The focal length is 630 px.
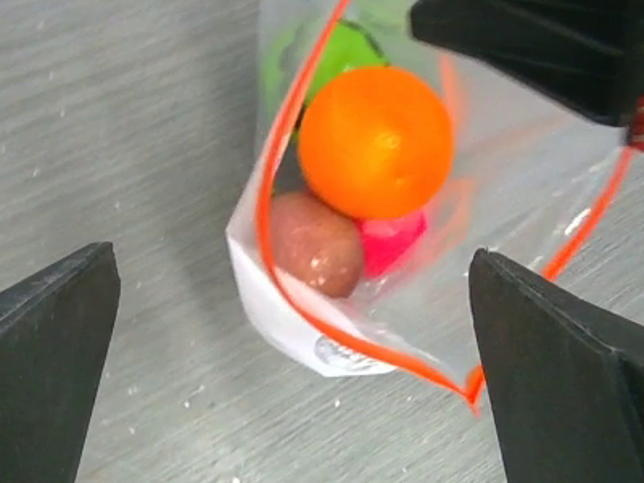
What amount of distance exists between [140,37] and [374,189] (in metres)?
0.225

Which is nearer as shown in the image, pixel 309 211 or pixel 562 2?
pixel 562 2

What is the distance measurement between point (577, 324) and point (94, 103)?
0.373 m

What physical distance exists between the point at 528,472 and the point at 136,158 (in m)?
0.343

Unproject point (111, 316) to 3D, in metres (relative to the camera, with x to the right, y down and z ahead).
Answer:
(-0.048, 0.017, 0.144)

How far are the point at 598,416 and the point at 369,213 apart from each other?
0.221 meters

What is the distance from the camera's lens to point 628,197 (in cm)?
50.2

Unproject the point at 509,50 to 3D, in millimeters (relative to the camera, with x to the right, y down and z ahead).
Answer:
(60, -61, 198)

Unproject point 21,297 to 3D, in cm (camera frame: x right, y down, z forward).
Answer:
(-5.1, 0.9, 10.6)

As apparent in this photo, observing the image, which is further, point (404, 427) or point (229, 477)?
point (404, 427)

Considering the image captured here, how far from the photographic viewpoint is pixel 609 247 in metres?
0.490

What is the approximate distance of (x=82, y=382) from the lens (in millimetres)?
125

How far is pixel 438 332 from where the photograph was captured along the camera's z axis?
434 mm

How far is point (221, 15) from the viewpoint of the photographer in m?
0.436

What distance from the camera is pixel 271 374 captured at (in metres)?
0.407

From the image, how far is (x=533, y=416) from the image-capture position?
0.368ft

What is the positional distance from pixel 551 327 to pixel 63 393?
0.086 metres

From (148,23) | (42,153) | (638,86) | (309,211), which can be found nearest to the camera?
(638,86)

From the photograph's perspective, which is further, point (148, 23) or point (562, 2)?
point (148, 23)

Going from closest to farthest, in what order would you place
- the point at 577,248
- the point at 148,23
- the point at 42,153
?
1. the point at 42,153
2. the point at 148,23
3. the point at 577,248

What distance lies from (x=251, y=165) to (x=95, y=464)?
207 millimetres

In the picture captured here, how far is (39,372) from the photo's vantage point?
104mm

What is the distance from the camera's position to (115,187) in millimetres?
399
